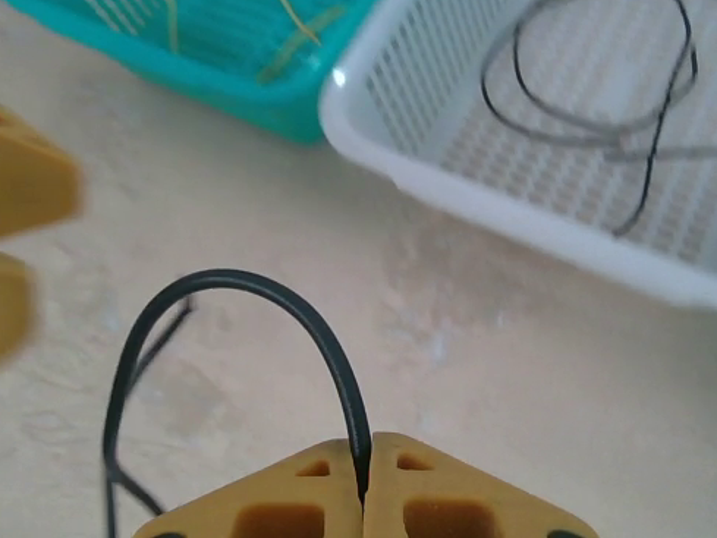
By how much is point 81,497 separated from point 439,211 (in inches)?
11.41

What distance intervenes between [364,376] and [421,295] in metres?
0.06

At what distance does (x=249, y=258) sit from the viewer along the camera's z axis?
40.0 cm

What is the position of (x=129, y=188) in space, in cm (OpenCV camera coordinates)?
(-17.5, -6.2, 44.1)

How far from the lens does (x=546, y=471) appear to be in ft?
1.05

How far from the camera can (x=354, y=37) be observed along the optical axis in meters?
0.32

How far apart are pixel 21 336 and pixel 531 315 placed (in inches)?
11.91

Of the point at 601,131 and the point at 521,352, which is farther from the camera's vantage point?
the point at 601,131

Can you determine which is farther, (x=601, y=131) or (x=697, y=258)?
(x=601, y=131)

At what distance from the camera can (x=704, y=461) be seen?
308 millimetres

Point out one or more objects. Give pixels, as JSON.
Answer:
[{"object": "coiled black cable", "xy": [644, 69]}]

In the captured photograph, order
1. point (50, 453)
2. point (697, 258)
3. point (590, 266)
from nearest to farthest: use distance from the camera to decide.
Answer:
point (590, 266) < point (697, 258) < point (50, 453)

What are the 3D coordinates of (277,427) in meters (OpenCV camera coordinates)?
(-0.049, 0.096, 0.354)

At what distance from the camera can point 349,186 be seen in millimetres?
408

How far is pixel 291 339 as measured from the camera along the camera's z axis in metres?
0.37

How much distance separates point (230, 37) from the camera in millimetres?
476

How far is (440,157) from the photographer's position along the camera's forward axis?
397 mm

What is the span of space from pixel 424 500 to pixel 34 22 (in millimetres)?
615
